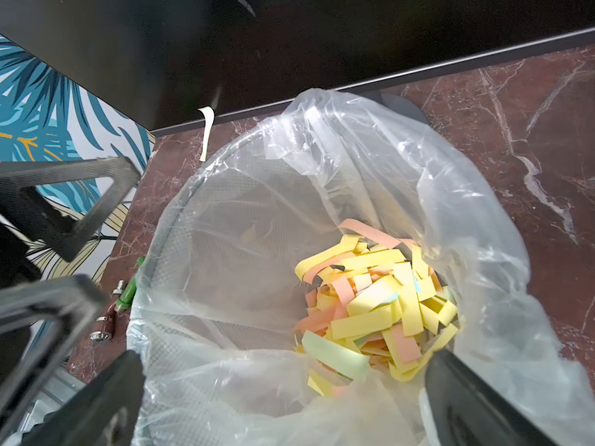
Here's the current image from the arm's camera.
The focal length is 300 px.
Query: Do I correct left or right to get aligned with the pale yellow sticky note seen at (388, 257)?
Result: right
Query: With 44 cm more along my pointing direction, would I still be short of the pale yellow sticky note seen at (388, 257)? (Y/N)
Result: N
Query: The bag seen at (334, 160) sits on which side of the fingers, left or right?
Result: right
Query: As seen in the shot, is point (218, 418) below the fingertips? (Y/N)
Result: Y
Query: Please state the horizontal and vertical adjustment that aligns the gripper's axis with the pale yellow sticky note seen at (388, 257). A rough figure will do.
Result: right 12 cm / down 13 cm
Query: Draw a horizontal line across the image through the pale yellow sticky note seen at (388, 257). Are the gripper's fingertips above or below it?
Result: below
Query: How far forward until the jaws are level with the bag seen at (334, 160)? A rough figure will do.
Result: roughly 15 cm
